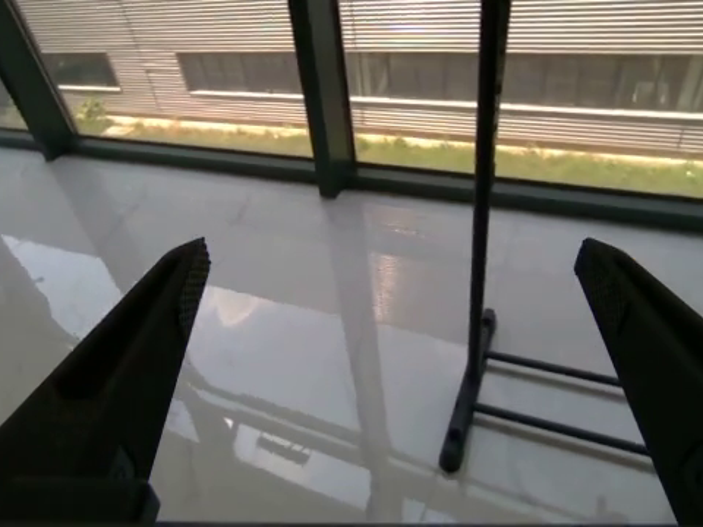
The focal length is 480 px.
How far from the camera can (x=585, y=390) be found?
677 millimetres

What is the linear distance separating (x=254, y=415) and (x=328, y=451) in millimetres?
124

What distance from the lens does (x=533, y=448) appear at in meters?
0.619

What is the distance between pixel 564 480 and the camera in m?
0.584

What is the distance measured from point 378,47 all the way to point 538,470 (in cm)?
105.0

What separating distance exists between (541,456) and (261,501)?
0.357 metres

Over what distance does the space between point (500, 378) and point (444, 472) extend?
167 millimetres

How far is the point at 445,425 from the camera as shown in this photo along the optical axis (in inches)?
25.79

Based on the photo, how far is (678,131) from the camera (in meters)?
1.094

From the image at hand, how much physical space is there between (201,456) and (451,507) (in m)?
0.330

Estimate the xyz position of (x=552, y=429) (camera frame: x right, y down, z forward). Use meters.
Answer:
(0.266, 0.220, 0.630)

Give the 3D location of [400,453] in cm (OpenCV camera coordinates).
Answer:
(6.4, 24.8, 62.5)

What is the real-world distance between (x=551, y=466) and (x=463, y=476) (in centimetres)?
11.1

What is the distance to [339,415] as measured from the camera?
672 mm

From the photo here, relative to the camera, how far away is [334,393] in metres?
0.700

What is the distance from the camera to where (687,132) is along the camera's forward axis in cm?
108.7

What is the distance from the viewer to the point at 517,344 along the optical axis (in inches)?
29.53

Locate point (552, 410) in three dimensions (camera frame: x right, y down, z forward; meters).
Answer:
(0.276, 0.202, 0.656)
